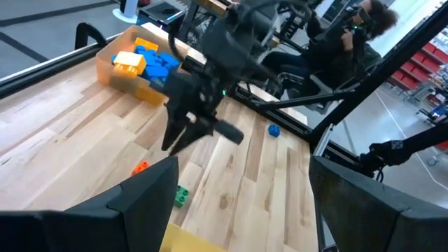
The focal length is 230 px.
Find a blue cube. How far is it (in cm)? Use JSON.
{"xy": [274, 129], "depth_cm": 75.6}
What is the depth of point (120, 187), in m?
0.072
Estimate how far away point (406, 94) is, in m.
4.639
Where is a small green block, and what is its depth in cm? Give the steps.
Pixel: (183, 192)
Edges: (180, 207), (183, 187)
Size in the image = √((183 − 180)² + (207 − 187)²) = 20 px
Physical size ≈ 3.8 cm
Depth = focal length × physical size / size in the image = 230 × 3.8 / 20 = 43.7 cm
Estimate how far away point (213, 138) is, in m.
0.615
